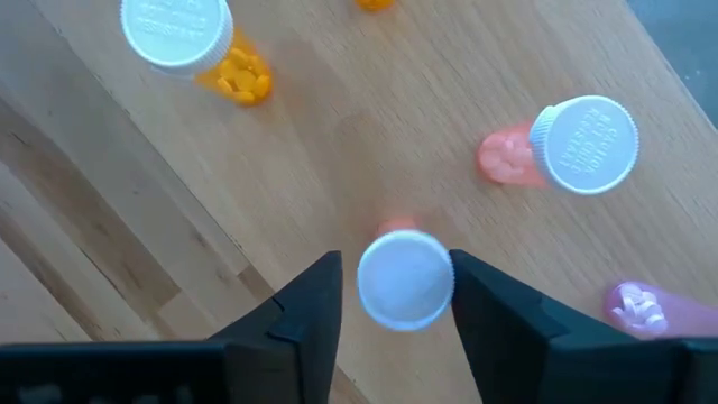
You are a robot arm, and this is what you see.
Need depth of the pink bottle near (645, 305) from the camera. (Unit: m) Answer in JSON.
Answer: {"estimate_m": 0.154}
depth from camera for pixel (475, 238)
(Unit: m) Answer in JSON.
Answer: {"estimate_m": 0.163}
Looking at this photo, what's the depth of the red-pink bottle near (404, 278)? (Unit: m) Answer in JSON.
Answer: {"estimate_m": 0.096}
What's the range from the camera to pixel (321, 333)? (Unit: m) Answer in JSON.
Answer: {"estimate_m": 0.074}
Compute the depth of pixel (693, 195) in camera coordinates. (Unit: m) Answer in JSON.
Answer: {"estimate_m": 0.161}
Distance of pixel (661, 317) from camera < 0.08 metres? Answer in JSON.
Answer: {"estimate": false}
